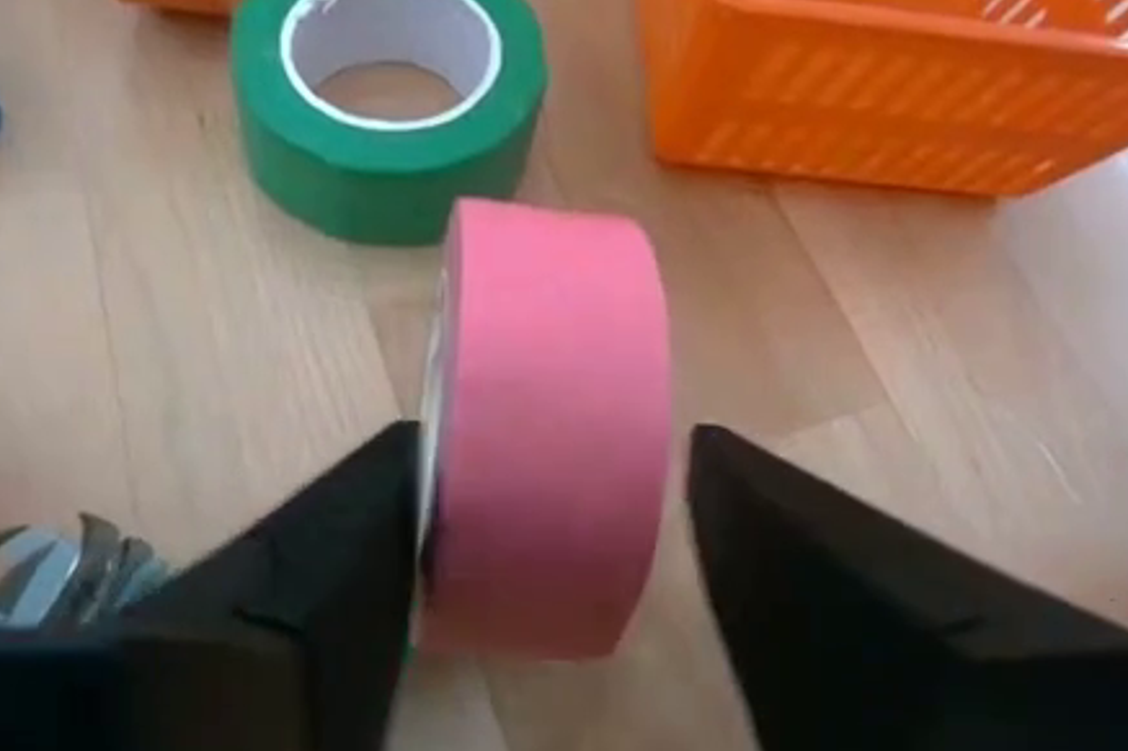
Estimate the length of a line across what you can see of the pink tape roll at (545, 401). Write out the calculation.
Actual size ≈ 5.4 cm
Opposite edges: (537, 657), (555, 213)
Size in the image = √((555 − 537)² + (657 − 213)²) = 444 px
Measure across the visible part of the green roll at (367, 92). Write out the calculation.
Actual size ≈ 5.7 cm
Opposite edges: (236, 92), (543, 92)
Size in the image = 543 − 236 = 307 px
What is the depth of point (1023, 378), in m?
0.173
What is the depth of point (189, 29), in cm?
18.9
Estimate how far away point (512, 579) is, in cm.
9.2
